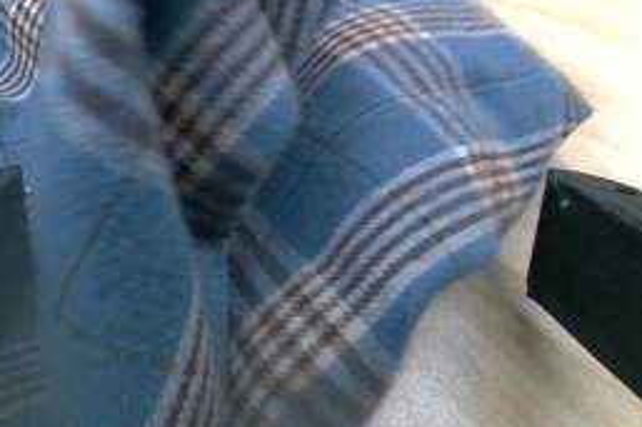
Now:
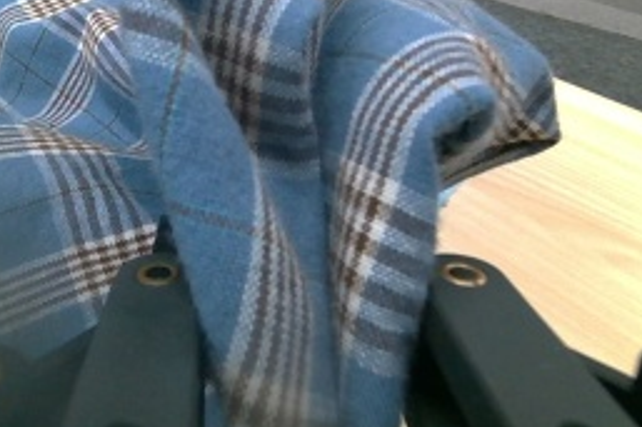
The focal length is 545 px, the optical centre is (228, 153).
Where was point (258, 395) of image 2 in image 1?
out of view
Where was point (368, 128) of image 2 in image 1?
moved
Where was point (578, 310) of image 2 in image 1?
out of view
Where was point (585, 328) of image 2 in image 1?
out of view
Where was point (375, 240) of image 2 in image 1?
moved
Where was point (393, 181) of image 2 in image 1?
moved
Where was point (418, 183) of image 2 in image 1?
moved
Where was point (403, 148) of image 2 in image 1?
moved
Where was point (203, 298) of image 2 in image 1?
moved
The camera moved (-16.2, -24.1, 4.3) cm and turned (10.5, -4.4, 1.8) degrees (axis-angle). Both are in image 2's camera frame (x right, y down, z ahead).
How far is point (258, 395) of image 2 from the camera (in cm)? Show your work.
Match in image 1: out of view, so can't triangulate
Estimated depth ≈ 6.5 cm
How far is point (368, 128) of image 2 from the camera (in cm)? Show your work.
Match in image 1: it moved, so can't triangulate
Estimated depth ≈ 7.2 cm
